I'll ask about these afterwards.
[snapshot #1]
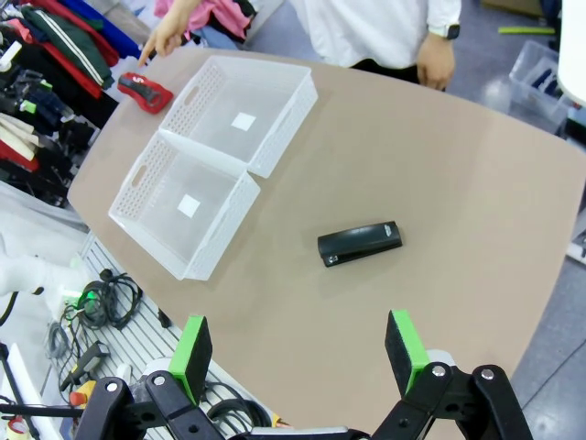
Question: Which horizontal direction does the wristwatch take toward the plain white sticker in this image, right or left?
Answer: left

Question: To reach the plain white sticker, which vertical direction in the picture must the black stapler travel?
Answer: up

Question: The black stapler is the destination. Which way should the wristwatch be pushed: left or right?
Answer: left

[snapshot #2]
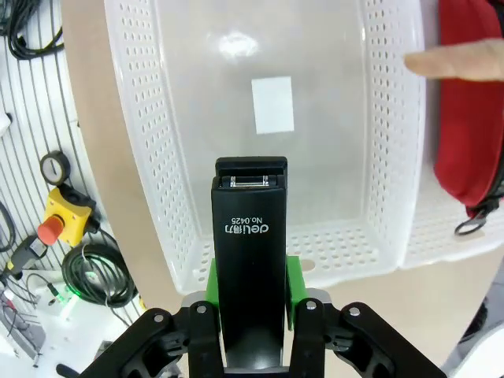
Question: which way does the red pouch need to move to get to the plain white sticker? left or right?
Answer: left

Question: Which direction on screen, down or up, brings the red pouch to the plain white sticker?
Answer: up

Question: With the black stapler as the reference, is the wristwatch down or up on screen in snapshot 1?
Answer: up

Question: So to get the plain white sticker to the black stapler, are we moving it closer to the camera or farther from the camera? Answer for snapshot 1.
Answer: closer

